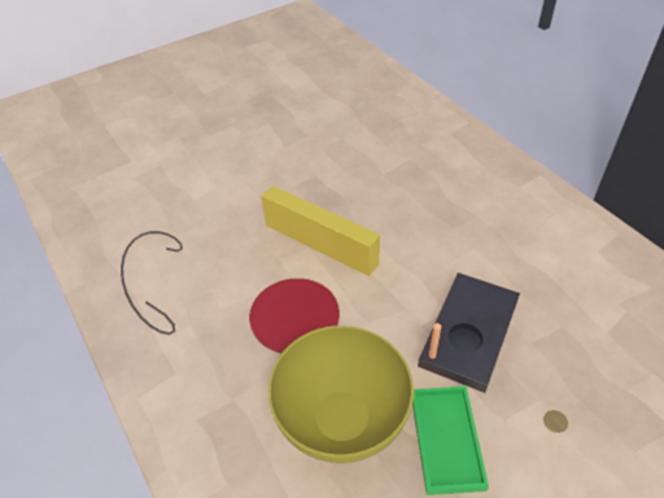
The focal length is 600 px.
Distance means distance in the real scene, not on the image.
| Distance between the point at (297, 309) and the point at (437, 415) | 178 mm |
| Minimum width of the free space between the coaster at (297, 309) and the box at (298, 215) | 38 mm |
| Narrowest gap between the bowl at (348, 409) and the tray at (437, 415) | 19 mm |
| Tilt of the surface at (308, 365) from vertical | 34° |
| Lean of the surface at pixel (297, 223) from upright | 0° |
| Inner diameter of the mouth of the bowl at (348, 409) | 117 mm |
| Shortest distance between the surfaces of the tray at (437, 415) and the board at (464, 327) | 6 mm |
